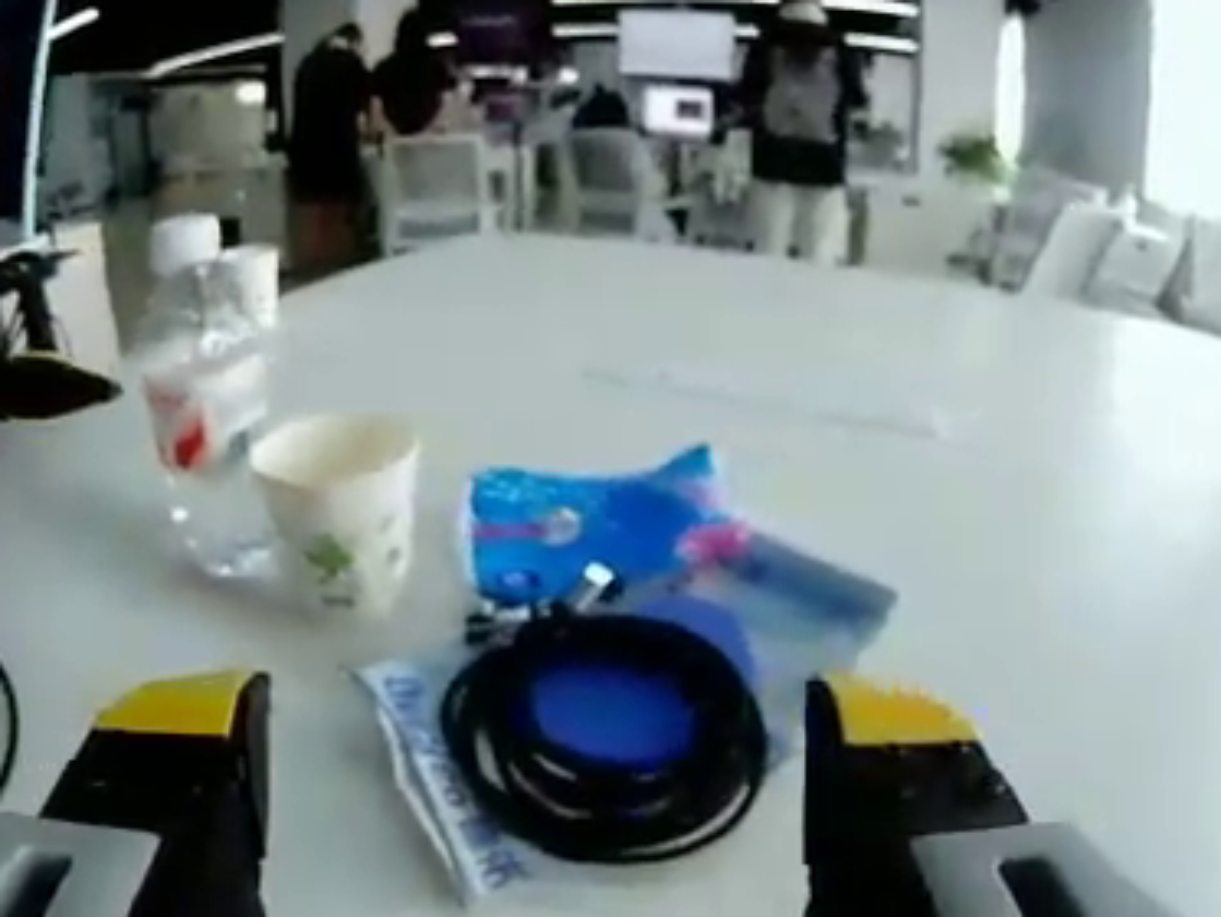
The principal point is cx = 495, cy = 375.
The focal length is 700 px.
**Please state where the bottle is relative to the camera as three numbers (x, y, z) in inches, using axes x right, y down, z forward.**
[-5.6, -0.5, 11.2]

**Give the position of the paper cup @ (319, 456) in the camera frame (x right, y down, z forward), in inches.**
[-3.8, 1.4, 12.4]

